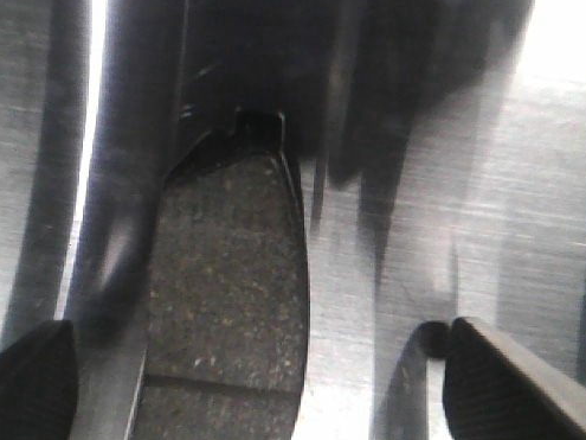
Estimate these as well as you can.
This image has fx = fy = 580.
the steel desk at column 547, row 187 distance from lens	0.129m
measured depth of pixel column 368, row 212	0.128m
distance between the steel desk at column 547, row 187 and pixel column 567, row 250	0.014m
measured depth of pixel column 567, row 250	0.130m
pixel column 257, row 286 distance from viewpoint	0.110m
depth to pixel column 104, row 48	0.119m
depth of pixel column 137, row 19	0.118m
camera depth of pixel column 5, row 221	0.126m
